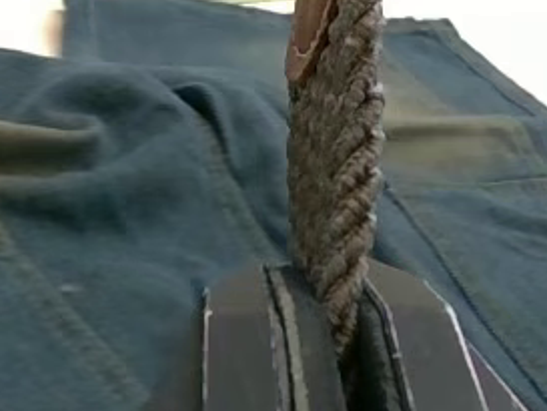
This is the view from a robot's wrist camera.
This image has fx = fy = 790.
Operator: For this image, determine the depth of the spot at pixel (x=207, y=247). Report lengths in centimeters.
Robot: 30.8
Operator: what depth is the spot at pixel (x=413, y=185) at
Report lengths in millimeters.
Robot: 383
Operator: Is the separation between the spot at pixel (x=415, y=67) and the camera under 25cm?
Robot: no
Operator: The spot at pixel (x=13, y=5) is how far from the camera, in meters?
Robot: 0.499
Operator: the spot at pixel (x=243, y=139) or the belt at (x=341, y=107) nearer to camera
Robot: belt at (x=341, y=107)
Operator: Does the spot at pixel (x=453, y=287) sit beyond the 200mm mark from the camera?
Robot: yes
